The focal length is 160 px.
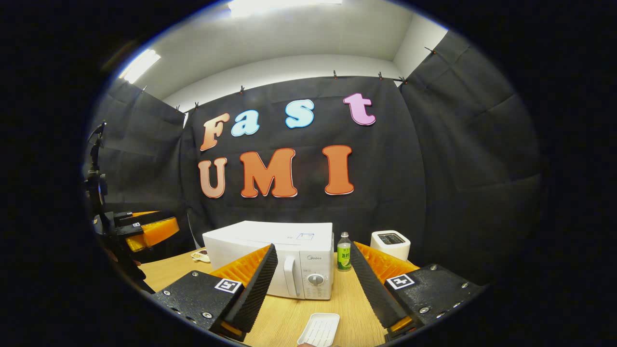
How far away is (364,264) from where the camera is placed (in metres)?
0.097

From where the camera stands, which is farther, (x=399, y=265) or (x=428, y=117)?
(x=428, y=117)

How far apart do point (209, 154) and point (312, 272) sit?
1.032 metres

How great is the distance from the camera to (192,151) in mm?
921

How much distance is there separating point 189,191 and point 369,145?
1314 millimetres

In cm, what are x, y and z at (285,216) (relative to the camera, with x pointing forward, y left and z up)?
(88.6, 14.1, -27.0)

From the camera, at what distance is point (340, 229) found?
0.831m

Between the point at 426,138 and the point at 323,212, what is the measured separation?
0.859 meters

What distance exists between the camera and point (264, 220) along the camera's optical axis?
876mm

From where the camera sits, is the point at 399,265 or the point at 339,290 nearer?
the point at 399,265

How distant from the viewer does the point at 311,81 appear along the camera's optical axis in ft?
3.396

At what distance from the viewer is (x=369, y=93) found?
934 mm

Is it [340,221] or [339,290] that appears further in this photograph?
[340,221]

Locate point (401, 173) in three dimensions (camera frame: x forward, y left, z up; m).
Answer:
(0.805, -0.548, 0.023)

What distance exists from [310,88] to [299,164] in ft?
2.290

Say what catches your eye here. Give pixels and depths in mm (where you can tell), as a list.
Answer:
- tabletop (289,318)
- dial (315,279): 310 mm
- green-labelled bottle (343,251): 520 mm
- upright door handle (290,274)
- small white toaster (390,243): 449 mm

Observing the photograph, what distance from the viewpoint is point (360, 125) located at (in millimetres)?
901

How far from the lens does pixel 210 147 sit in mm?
920
